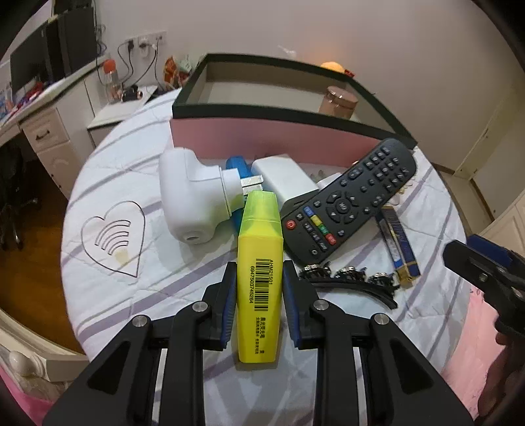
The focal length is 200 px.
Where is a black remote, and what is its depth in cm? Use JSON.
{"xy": [351, 200], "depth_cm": 14.5}
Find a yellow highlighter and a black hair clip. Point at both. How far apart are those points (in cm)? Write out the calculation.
Yellow highlighter: pixel (261, 262), depth ≈ 10.5 cm
Black hair clip: pixel (348, 279), depth ≈ 13.3 cm
Difference in the image plane ≈ 6.8 cm
Depth difference = 13.3 - 10.5 = 2.8 cm
Straight-line distance = √(difference in the image plane² + depth difference²) = √(6.8² + 2.8²) = 7.4 cm
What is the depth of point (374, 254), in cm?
15.6
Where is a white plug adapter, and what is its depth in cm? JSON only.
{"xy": [190, 200], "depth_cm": 11.2}
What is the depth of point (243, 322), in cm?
9.9
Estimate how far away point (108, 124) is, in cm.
68.9
